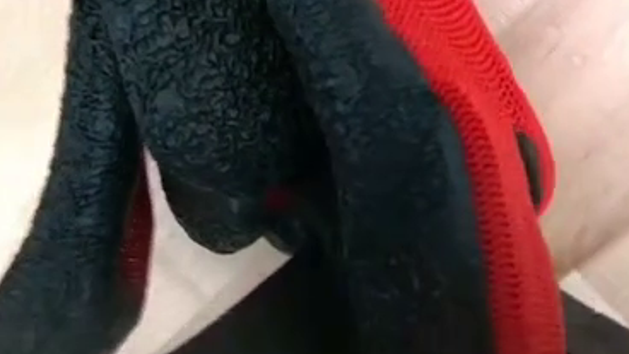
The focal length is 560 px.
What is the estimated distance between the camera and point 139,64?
7.3cm

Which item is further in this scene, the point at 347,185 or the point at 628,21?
the point at 628,21

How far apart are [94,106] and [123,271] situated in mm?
24

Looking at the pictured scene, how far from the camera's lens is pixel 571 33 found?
10.2cm

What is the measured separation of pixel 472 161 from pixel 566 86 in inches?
2.13

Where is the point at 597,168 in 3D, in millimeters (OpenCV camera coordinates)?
(55, -2, 105)

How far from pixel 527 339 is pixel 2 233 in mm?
121

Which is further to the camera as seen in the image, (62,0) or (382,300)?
(62,0)

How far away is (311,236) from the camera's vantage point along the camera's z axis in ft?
0.312

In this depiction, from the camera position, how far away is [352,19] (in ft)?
0.209

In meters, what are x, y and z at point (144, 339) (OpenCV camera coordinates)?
(-0.039, 0.038, 0.131)

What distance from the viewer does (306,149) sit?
0.079 metres

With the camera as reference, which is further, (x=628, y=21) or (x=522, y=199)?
(x=628, y=21)

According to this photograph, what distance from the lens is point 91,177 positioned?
0.079m

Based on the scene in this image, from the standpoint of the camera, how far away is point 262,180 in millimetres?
79

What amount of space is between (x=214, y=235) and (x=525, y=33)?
0.069 metres

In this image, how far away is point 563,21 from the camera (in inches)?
3.99

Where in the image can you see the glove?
[315,151]
